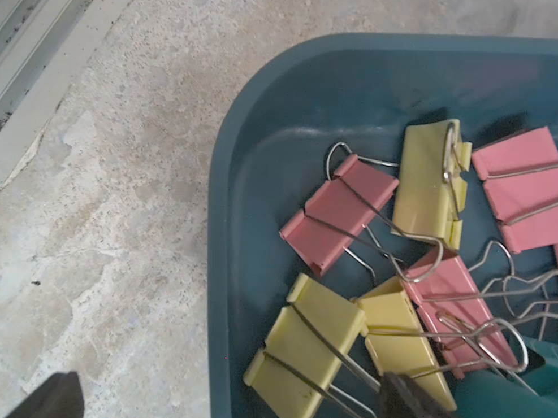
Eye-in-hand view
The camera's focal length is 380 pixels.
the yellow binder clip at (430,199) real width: 1.2 inches
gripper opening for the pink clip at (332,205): 1.0 inches
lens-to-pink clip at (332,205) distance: 6.8 inches
